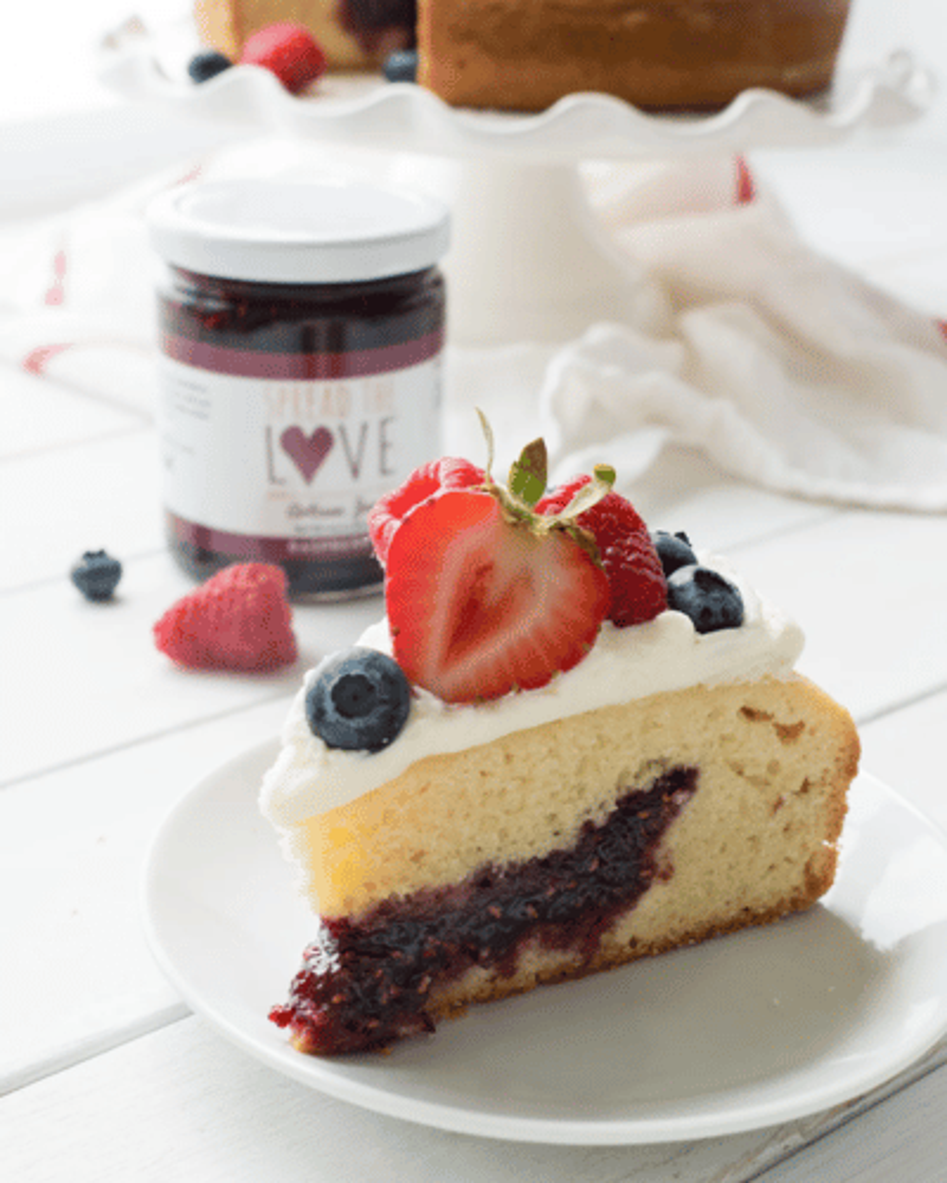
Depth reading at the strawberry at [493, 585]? 41.8 centimeters
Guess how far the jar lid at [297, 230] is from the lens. 54.8 centimeters
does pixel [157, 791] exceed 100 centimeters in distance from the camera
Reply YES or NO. NO
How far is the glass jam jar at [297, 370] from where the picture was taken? 55.0 centimeters
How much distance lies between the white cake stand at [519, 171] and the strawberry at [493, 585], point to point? 32.7 centimeters
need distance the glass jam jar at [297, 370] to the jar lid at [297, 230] 3.3 centimeters
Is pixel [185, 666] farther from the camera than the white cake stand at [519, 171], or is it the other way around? the white cake stand at [519, 171]
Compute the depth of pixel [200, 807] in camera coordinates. 45.1 centimeters
